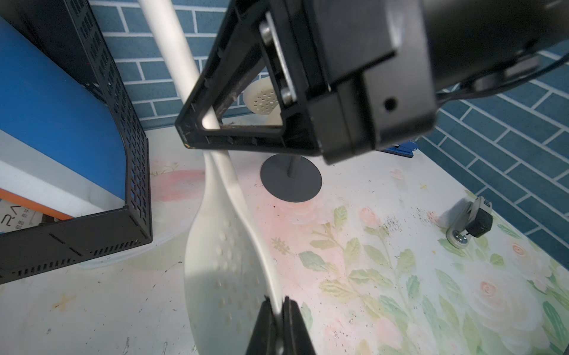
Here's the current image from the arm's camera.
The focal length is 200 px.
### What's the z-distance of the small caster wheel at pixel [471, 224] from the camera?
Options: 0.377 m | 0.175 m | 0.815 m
0.377 m

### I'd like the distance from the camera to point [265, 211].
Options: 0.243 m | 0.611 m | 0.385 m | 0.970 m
0.385 m

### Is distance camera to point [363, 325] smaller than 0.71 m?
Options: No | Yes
Yes

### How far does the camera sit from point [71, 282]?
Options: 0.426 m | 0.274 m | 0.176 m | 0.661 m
0.274 m

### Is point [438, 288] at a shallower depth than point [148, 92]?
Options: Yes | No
Yes

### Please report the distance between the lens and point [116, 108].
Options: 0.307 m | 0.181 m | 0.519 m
0.307 m

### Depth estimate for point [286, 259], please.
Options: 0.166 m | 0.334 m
0.334 m

